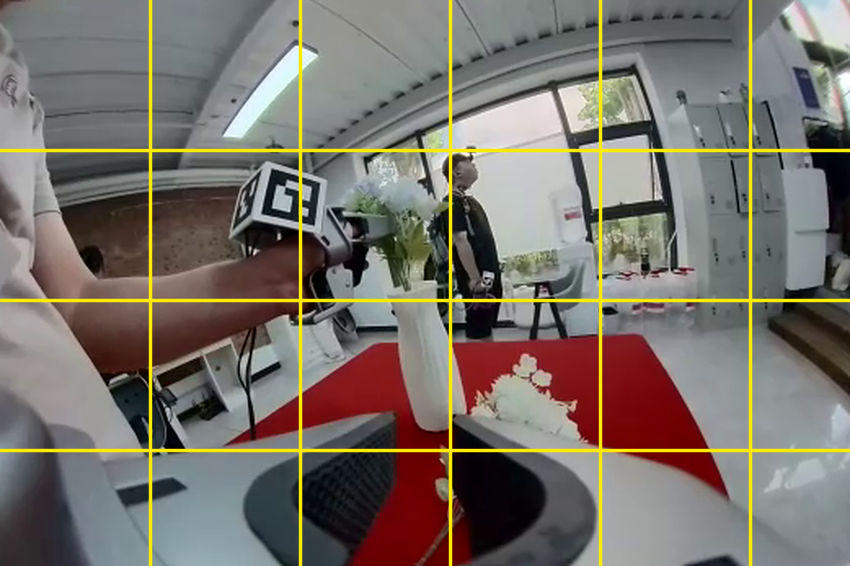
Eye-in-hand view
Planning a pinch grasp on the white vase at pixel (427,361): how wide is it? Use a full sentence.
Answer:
In reality, the white vase at pixel (427,361) is 0.082 metres wide.
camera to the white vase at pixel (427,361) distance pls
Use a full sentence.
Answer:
The camera sees the white vase at pixel (427,361) at a depth of 0.356 metres.
